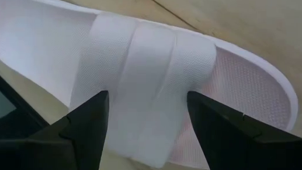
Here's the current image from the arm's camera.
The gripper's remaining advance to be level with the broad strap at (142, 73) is 0.014 m.
